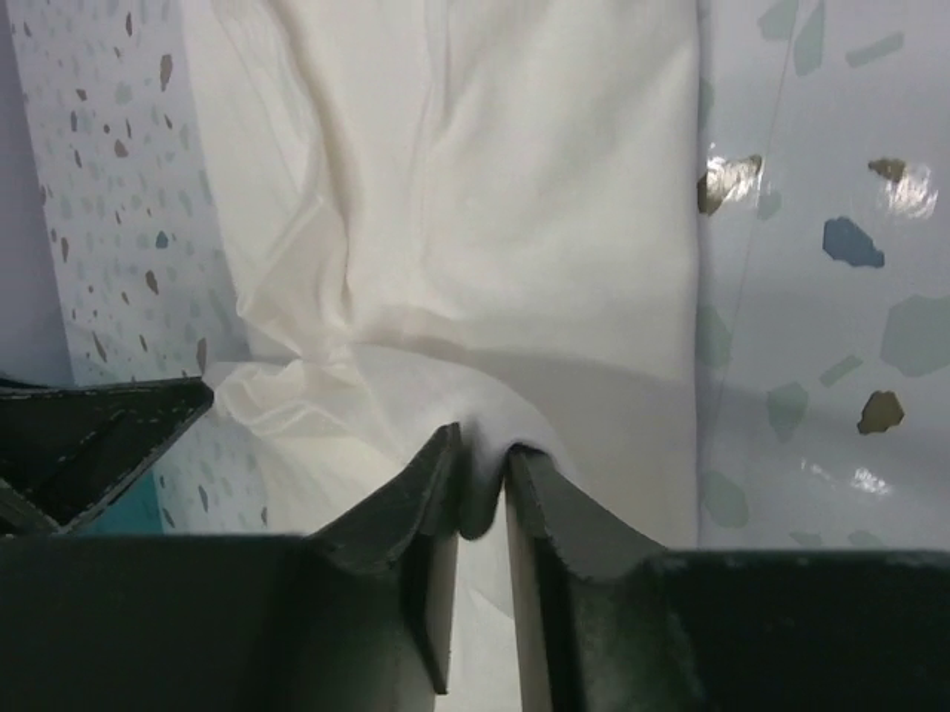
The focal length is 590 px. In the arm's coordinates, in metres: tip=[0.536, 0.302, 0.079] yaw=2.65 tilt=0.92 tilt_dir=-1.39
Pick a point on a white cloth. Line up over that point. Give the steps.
White cloth: pixel (453, 184)
Going straight down, the gripper lands at: (570, 400)
Error right in the picture ≈ -0.040 m
Error up in the picture ≈ 0.067 m
Picture right, in the arm's axes = (cos(yaw), sin(yaw)) = (cos(2.65), sin(2.65)) = (-0.882, 0.472)
Picture up, in the arm's axes = (-sin(yaw), cos(yaw)) = (-0.472, -0.882)
Move = error right * picture right + error up * picture up = -0.040 * (-0.882, 0.472) + 0.067 * (-0.472, -0.882) = (0.004, -0.078) m
Target = tip + move = (0.536, 0.302) + (0.004, -0.078) = (0.540, 0.224) m
Length of the move = sqrt(0.004^2 + (-0.078)^2) = 0.078 m
Lined up before moving (within 0.02 m)? 0.078 >= 0.02, so no
